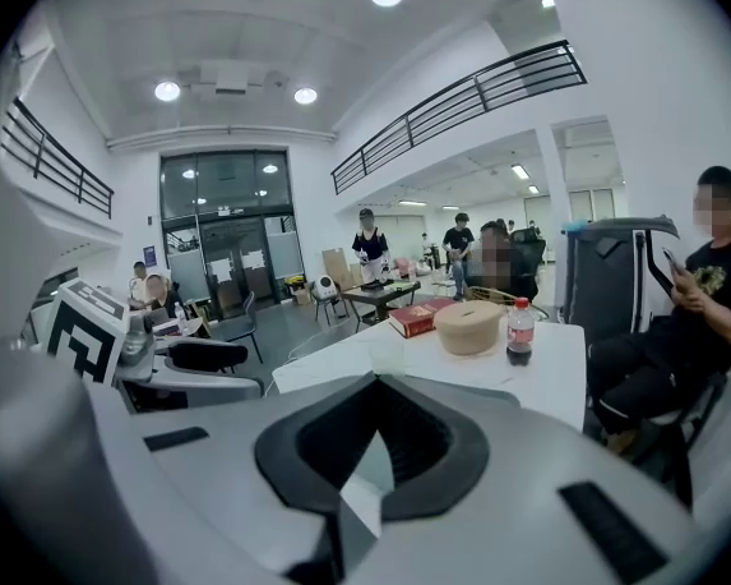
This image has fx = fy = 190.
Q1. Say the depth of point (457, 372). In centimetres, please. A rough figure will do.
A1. 41 centimetres

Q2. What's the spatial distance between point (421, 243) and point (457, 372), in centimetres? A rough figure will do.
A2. 681 centimetres

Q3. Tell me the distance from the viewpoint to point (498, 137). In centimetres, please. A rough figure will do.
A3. 182 centimetres

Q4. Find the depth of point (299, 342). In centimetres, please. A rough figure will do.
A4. 262 centimetres

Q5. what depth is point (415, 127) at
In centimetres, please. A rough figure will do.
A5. 290 centimetres

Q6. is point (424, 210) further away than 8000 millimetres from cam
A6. no

